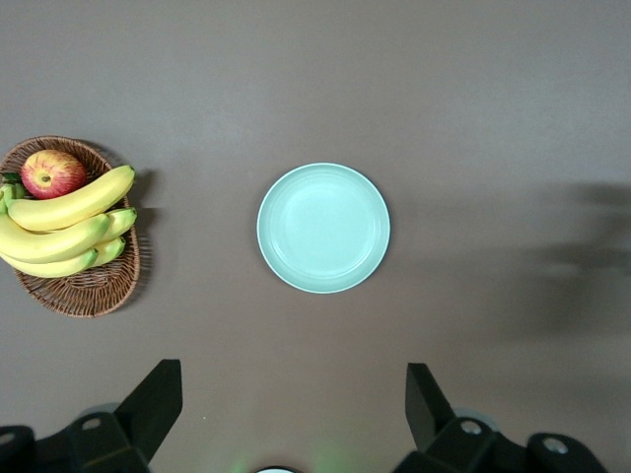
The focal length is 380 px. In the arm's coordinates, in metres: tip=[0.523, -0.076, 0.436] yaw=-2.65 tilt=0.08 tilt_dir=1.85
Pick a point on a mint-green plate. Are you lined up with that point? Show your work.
Mint-green plate: at (322, 226)
Where the gripper would land: (317, 233)
Error right in the picture ≈ 0.009 m
Error up in the picture ≈ 0.011 m
Picture right, in the arm's axes = (cos(yaw), sin(yaw)) = (cos(-2.65), sin(-2.65)) = (-0.882, -0.472)
Picture up, in the arm's axes = (-sin(yaw), cos(yaw)) = (0.472, -0.882)
Move = error right × picture right + error up × picture up = 0.009 × (-0.882, -0.472) + 0.011 × (0.472, -0.882) = (-0.003, -0.014) m
Target = tip + move = (0.523, -0.076) + (-0.003, -0.014) = (0.520, -0.090) m
Length of the move = √((-0.003)² + (-0.014)²) = 0.014 m
Lined up (within 0.02 m)? 0.014 < 0.02, so yes
